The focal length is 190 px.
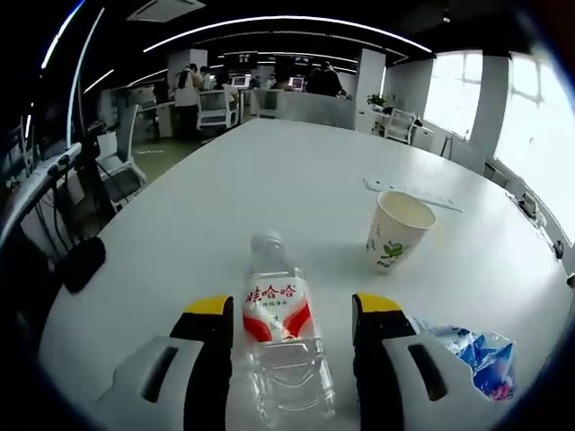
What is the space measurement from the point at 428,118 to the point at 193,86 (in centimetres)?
459.4

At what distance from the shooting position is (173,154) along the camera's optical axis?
7.973 ft

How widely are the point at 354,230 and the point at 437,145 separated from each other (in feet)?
12.822

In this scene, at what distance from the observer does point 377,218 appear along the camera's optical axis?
6.94 inches

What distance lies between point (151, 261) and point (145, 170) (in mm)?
2724

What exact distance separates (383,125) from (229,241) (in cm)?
337.1

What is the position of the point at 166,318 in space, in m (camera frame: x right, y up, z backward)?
(-0.122, -0.102, -0.133)

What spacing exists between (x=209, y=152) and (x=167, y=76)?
3.941m

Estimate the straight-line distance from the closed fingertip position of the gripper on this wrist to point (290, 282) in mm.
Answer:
5

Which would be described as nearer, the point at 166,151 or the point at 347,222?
the point at 347,222

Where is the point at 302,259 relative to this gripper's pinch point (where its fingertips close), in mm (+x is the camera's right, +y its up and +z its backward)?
(13, -3, -89)

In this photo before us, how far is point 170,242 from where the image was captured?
0.208 metres

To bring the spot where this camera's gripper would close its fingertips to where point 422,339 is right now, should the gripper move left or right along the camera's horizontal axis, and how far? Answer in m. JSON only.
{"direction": "right", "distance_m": 0.050}

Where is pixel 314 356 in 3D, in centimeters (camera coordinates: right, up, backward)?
(1.3, -8.9, -9.3)

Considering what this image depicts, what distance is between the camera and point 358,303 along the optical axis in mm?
84

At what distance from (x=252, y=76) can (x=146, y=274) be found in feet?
11.900

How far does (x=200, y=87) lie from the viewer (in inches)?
87.31

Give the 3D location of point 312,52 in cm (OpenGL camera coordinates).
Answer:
(58.0, 485.4, -418.2)

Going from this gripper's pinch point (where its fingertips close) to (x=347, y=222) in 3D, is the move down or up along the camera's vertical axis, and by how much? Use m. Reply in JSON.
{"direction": "up", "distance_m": 0.037}

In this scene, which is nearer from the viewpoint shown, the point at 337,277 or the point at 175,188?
the point at 337,277

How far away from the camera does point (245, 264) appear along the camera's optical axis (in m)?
0.200

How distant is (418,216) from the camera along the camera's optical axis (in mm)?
184

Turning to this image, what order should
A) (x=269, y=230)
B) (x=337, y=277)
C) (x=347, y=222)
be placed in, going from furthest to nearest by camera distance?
1. (x=347, y=222)
2. (x=269, y=230)
3. (x=337, y=277)

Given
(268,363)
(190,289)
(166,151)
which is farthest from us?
(166,151)

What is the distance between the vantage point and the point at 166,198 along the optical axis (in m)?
0.282

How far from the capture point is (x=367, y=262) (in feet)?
0.706

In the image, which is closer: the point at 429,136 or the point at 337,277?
the point at 337,277
